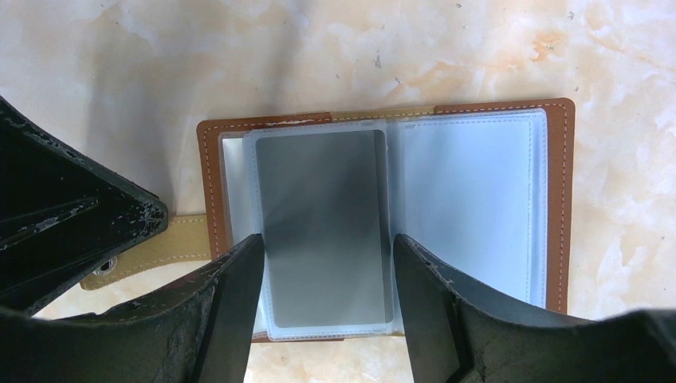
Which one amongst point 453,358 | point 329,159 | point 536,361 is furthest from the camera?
point 329,159

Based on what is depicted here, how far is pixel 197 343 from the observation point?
0.246 ft

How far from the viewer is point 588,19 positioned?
0.14 m

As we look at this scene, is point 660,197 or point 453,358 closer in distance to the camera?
point 453,358

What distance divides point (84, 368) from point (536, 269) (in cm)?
16.8

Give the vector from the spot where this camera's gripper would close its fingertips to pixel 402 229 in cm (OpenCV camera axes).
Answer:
(3.2, -0.5, 0.2)

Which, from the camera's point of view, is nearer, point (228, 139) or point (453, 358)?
point (453, 358)

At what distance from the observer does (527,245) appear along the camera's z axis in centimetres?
15.5

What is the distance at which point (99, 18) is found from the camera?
14.3 cm

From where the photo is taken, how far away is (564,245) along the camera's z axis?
15.8 centimetres

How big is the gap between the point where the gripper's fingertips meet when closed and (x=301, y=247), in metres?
0.01

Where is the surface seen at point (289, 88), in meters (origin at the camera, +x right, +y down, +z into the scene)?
(-0.021, -0.045, 0.148)

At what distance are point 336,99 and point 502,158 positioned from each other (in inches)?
2.98

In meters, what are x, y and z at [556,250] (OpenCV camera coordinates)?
(0.101, 0.026, 0.158)

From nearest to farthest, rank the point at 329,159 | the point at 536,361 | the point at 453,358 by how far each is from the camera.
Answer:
the point at 536,361 < the point at 453,358 < the point at 329,159

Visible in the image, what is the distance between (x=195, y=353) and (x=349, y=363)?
0.367 ft

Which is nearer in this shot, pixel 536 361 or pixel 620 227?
pixel 536 361

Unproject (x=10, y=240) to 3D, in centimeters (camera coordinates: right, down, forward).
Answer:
(-9.0, 1.3, 9.4)

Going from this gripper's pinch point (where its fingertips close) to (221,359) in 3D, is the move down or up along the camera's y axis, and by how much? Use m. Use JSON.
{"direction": "down", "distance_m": 0.023}

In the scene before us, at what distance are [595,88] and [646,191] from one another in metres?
0.05

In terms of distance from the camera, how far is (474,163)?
148 millimetres

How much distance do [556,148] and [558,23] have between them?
53 mm

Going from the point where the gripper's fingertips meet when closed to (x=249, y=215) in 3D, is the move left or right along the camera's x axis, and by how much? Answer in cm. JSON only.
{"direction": "left", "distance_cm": 3.5}

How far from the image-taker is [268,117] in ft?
0.49

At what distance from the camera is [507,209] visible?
0.497 feet

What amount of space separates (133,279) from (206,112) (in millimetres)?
86

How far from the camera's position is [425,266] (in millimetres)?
104
